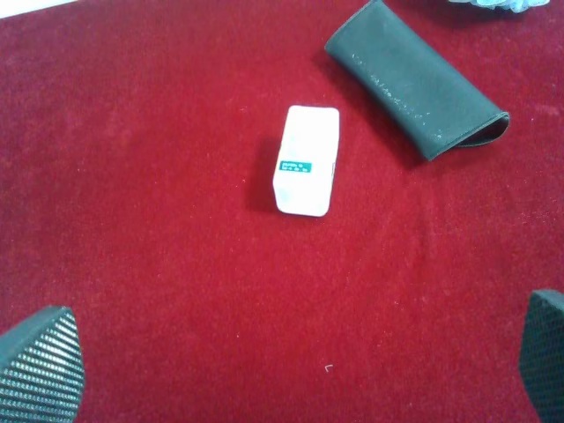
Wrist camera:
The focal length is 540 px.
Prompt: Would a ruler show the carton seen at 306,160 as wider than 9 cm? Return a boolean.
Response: False

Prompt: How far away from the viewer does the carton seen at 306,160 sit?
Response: 40.1 cm

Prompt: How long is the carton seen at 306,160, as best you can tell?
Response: 8.7 cm

